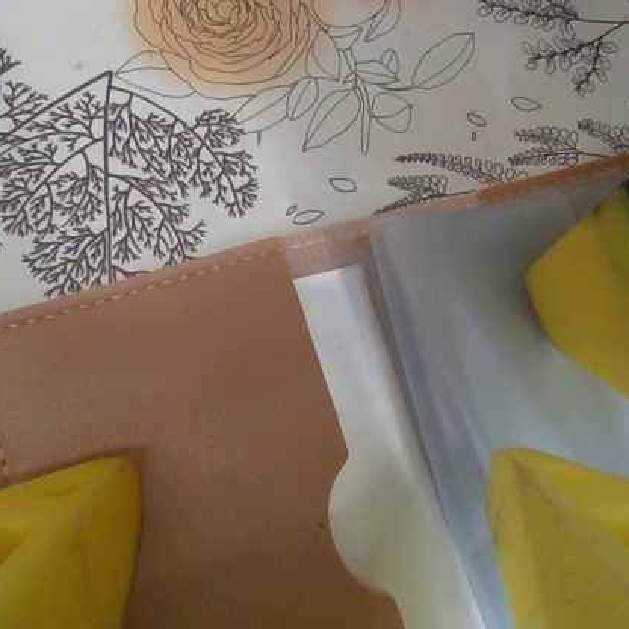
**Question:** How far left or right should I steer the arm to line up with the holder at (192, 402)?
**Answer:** 2.2 cm left

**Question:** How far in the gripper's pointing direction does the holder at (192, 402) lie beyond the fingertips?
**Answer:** around 1.5 cm

